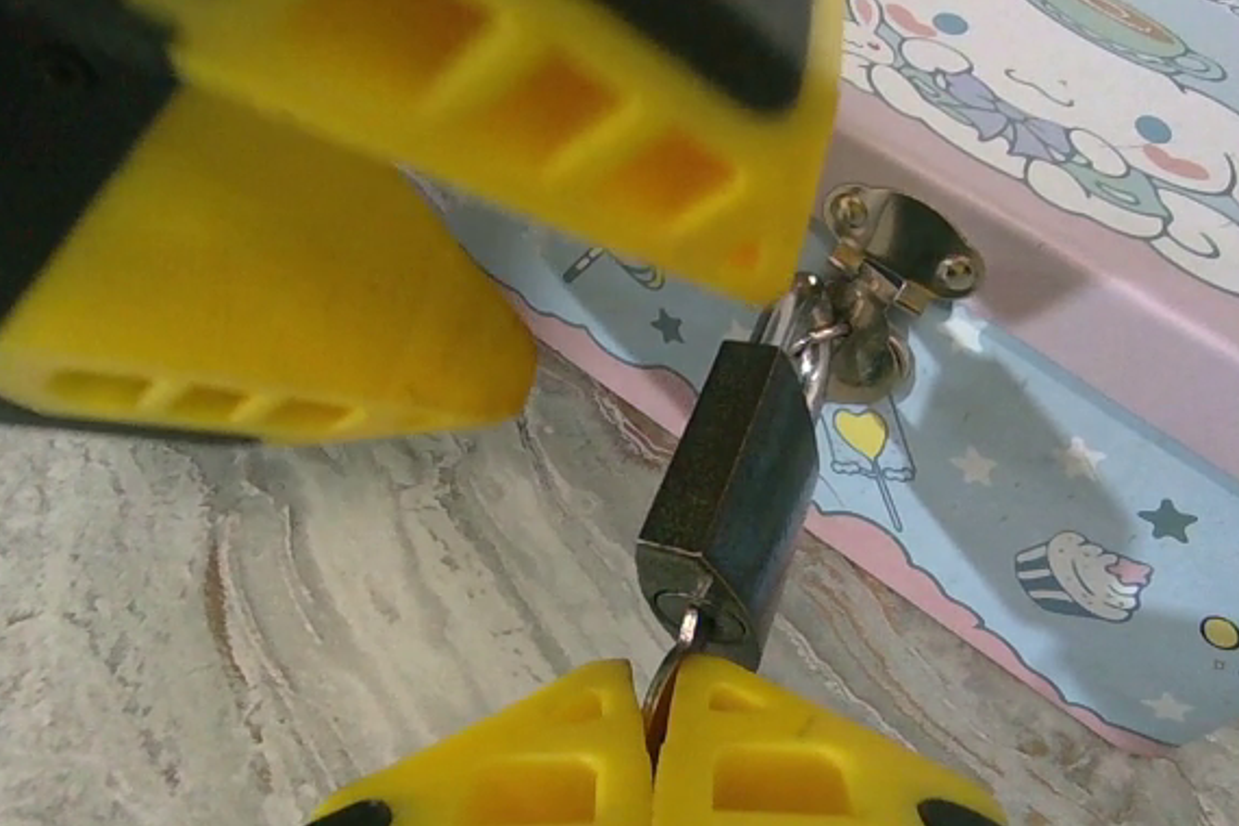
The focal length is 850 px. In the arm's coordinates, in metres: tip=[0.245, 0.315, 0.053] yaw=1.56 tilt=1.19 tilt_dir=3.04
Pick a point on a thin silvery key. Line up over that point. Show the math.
Thin silvery key: at (683, 633)
Spot straight below the gripper: (653, 709)
Offset right in the image ≈ 0.002 m
Offset up in the image ≈ 0.005 m
Image right, in the arm's axes = (cos(yaw), sin(yaw)) = (cos(1.56), sin(1.56)) = (0.011, 1.000)
Image up, in the arm's axes = (-sin(yaw), cos(yaw)) = (-1.000, 0.011)
Move = offset right · image right + offset up · image up = 0.002 · (0.011, 1.000) + 0.005 · (-1.000, 0.011) = (-0.005, 0.002) m
Goal = tip + move = (0.245, 0.315) + (-0.005, 0.002) = (0.240, 0.317) m
Distance to move = √((-0.005)² + 0.002²) = 0.005 m
Already lined up (within 0.02 m)? 0.005 < 0.02, so yes
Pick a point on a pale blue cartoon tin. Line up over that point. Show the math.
Pale blue cartoon tin: at (1077, 105)
Spot straight below the gripper: (653, 709)
Offset right in the image ≈ 0.056 m
Offset up in the image ≈ 0.077 m
Image right, in the arm's axes = (cos(yaw), sin(yaw)) = (cos(1.56), sin(1.56)) = (0.011, 1.000)
Image up, in the arm's axes = (-sin(yaw), cos(yaw)) = (-1.000, 0.011)
Move = offset right · image right + offset up · image up = 0.056 · (0.011, 1.000) + 0.077 · (-1.000, 0.011) = (-0.076, 0.057) m
Goal = tip + move = (0.245, 0.315) + (-0.076, 0.057) = (0.169, 0.372) m
Distance to move = √((-0.076)² + 0.057²) = 0.095 m
Already lined up (within 0.02 m)? 0.095 ≥ 0.02, so no
